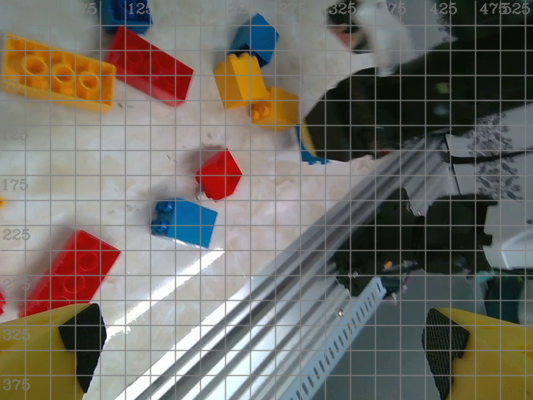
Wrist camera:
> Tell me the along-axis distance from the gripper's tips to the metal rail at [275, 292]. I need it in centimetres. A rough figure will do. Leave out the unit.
21
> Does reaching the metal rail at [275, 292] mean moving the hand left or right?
right
